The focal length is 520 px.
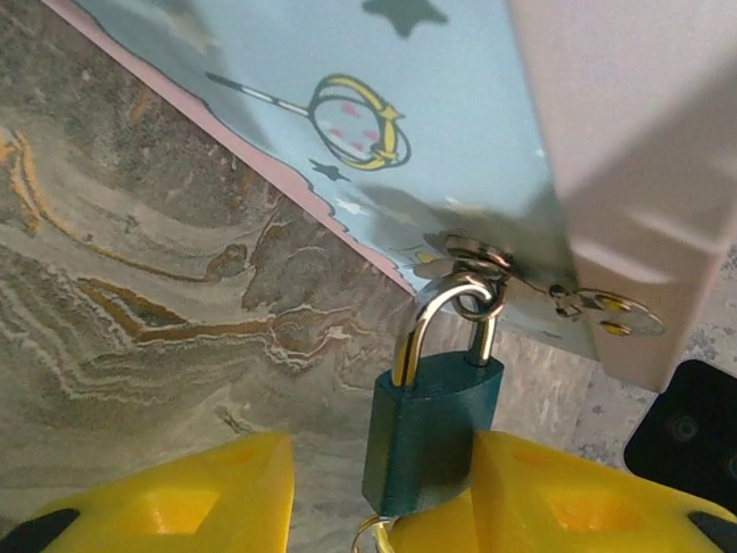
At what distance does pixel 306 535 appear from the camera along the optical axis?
161 millimetres

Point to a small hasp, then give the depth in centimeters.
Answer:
[485,257], 8.4 centimeters

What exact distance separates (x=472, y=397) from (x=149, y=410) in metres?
0.058

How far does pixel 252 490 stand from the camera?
2.75 inches

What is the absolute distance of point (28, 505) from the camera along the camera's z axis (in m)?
0.081

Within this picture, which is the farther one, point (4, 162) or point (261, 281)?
point (261, 281)

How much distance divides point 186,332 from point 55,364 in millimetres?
24

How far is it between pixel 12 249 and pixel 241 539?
0.048 m

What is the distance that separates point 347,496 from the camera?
0.571 feet

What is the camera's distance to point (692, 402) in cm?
13.9

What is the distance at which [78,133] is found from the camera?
0.071 m

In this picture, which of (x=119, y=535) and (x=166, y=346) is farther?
(x=166, y=346)

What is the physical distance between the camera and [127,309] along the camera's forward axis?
8.5cm

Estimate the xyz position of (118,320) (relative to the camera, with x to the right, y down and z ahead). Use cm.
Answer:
(-4.1, 0.7, 8.4)

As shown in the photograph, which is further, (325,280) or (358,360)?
(358,360)

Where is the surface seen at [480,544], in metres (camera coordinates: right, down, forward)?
(0.019, 0.045, 0.087)

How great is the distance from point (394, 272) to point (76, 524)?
0.101 meters

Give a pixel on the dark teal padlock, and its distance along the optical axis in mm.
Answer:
[430, 430], 83 mm

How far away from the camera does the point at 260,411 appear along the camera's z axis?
0.123 meters
